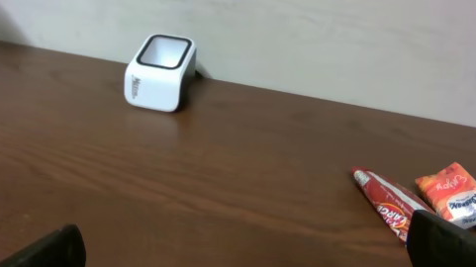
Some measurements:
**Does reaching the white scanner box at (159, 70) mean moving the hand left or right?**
left

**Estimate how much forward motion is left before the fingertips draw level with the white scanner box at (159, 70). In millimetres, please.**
399

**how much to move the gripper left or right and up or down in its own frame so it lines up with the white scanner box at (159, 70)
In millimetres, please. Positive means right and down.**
[-119, 48]

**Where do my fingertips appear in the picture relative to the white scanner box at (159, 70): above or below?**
below

